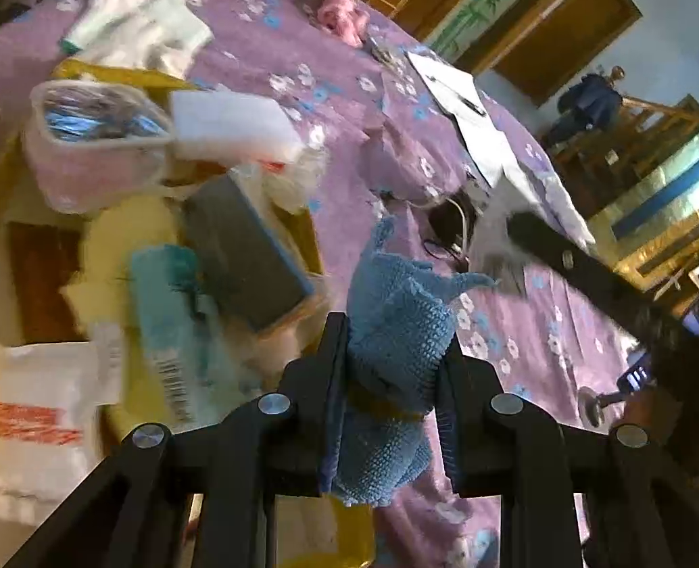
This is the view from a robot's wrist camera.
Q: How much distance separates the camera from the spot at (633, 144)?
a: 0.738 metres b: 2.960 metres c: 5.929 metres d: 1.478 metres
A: b
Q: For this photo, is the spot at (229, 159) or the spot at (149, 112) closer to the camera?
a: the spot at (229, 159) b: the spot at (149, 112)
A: b
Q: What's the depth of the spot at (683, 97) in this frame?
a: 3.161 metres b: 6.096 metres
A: a
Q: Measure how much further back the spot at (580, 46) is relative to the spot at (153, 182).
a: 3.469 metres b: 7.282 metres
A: a
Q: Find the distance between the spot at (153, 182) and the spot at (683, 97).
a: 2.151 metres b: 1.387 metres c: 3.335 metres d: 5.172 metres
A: d
